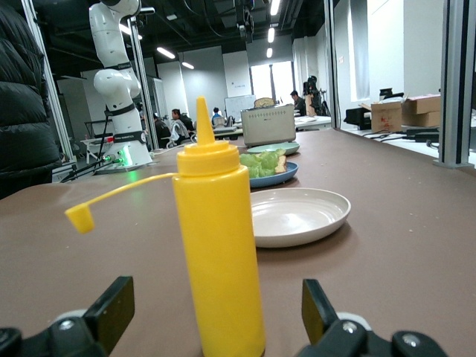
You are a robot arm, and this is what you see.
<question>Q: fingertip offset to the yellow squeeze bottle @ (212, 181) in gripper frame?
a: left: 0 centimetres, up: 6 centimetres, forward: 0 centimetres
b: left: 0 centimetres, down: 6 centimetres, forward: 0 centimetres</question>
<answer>a</answer>
